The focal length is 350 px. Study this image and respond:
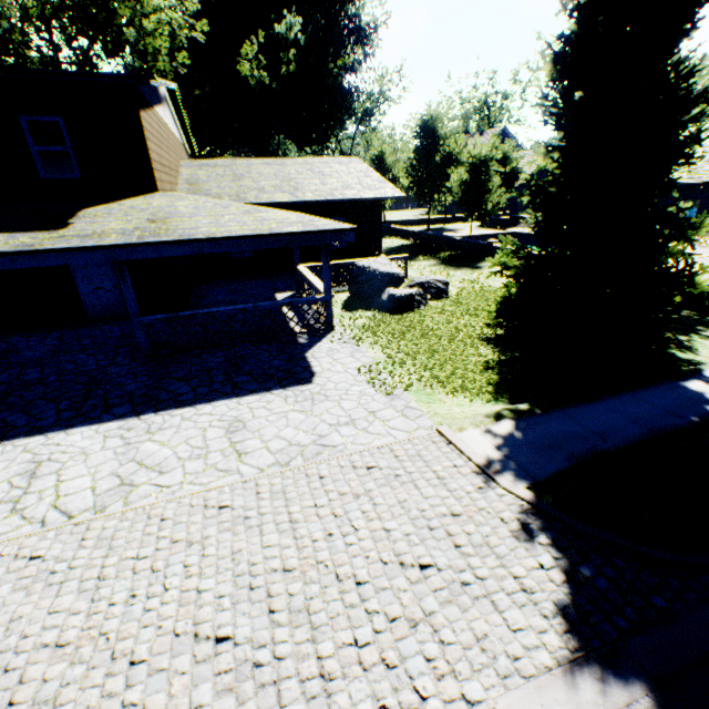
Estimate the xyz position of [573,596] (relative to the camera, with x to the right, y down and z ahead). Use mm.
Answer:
(2198, 2431, 3561)

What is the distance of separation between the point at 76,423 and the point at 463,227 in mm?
36546

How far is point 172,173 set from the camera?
15594mm

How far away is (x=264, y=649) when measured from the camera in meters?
3.22

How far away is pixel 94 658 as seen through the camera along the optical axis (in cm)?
319

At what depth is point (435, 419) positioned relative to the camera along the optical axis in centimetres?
644

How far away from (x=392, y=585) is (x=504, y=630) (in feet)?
3.58

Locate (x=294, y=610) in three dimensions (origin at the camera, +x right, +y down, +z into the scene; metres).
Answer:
(-0.60, 2.54, 3.51)

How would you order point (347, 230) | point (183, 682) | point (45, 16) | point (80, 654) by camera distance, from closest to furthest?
point (183, 682), point (80, 654), point (347, 230), point (45, 16)

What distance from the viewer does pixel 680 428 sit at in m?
5.82

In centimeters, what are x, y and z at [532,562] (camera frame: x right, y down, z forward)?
(195, 228, 389)

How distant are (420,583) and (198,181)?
768 inches

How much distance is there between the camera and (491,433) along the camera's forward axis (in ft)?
19.2

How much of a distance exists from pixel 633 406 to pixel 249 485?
22.2ft

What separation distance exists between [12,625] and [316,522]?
3096mm

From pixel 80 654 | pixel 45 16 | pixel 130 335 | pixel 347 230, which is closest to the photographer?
pixel 80 654

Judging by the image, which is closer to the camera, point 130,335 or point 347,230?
point 347,230

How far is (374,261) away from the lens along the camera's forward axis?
13.2m

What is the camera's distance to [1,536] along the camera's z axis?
4.50 meters

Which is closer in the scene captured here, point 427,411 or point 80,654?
point 80,654

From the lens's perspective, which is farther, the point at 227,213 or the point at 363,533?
the point at 227,213

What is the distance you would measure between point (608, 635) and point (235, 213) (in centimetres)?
1086

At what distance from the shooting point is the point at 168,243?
26.1 feet
